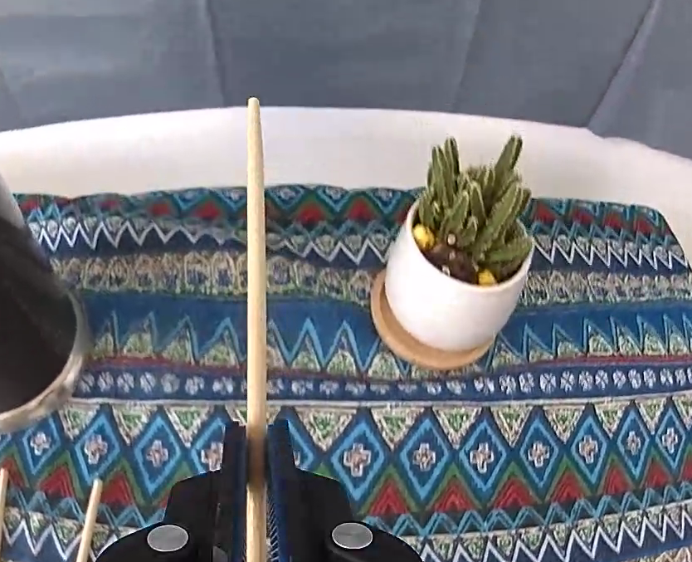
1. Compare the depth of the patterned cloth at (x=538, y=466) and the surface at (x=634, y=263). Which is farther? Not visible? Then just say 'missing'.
The surface at (x=634, y=263) is more distant.
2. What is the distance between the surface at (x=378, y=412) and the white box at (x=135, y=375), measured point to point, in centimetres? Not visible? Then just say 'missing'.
missing
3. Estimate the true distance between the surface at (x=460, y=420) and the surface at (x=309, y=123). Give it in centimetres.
Around 28.4 centimeters, point to point.
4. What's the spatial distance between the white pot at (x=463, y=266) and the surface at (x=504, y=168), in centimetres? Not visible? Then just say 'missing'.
Approximately 5.5 centimeters.
